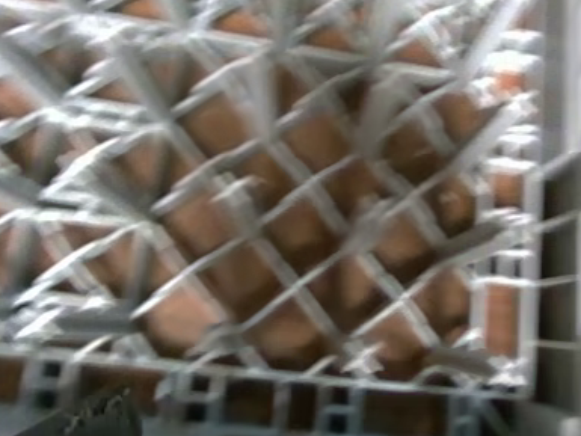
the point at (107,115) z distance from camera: 11.0 inches.
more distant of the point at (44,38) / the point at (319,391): The point at (44,38).
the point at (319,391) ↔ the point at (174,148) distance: 5.9 inches.
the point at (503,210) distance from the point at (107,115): 8.8 inches.
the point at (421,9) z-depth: 11.5 inches.
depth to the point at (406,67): 11.1 inches.
